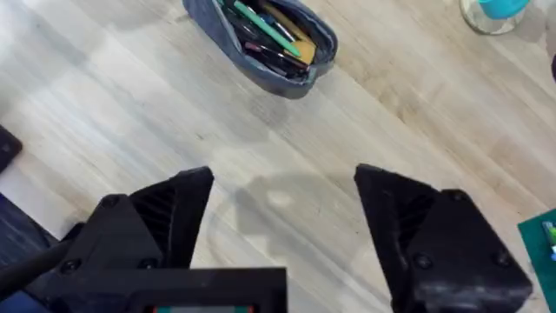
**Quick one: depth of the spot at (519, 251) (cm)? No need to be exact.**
48 cm

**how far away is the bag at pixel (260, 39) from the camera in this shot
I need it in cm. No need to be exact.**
43 cm

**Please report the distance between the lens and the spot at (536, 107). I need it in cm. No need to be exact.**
48 cm

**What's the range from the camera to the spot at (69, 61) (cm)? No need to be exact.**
45 cm

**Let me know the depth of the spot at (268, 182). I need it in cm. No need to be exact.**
46 cm

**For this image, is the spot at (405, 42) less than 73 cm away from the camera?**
Yes

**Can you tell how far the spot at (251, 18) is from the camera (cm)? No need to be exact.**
43 cm

